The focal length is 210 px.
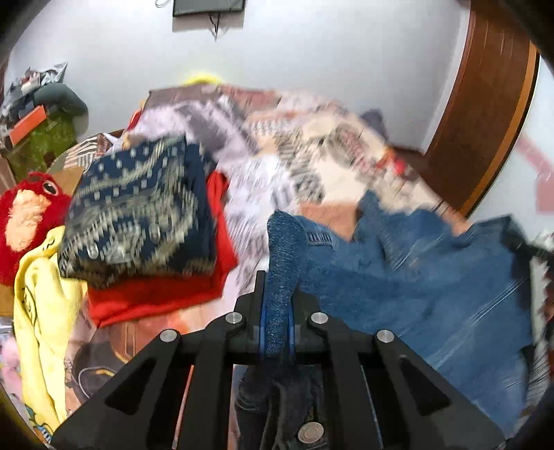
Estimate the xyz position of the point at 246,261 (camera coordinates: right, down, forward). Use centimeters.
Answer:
(-3.9, 4.7, 26.9)

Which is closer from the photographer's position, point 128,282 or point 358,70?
point 128,282

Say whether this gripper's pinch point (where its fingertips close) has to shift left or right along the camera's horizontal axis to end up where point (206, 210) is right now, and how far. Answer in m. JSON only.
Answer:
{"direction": "left", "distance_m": 0.073}

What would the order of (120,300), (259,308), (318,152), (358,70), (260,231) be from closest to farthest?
1. (259,308)
2. (120,300)
3. (260,231)
4. (318,152)
5. (358,70)

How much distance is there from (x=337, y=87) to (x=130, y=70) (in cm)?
136.5

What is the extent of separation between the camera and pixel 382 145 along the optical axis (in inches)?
21.83

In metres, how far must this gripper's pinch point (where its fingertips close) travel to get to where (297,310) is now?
0.050

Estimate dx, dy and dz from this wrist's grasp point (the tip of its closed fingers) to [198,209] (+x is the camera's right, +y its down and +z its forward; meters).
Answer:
(-0.075, -0.049, 0.062)

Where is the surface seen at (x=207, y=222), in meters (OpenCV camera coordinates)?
(-0.070, -0.002, 0.206)

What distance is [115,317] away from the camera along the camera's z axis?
0.617 feet

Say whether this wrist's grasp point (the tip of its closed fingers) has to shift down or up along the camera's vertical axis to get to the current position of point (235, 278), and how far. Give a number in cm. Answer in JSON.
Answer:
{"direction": "down", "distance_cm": 3.3}

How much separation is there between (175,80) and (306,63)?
813 millimetres

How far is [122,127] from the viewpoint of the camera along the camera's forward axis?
3.378 feet

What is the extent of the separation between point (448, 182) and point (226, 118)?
202.9 cm

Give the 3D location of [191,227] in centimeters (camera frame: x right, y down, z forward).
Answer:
(-6.8, 0.3, 16.0)

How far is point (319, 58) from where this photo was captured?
3.380 feet

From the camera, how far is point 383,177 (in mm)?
470

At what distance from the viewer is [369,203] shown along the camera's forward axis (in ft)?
0.820

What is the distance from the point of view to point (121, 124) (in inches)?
39.94

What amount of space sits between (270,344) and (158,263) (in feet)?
0.421

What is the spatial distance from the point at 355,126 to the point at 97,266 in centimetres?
66.4

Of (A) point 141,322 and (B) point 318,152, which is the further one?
(B) point 318,152

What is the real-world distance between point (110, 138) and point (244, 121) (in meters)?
0.563

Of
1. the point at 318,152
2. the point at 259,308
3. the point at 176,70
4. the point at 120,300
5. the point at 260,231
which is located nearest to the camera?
the point at 259,308

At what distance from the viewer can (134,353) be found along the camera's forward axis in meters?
0.166

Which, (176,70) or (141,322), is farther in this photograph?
(176,70)

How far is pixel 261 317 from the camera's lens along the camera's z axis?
78 mm
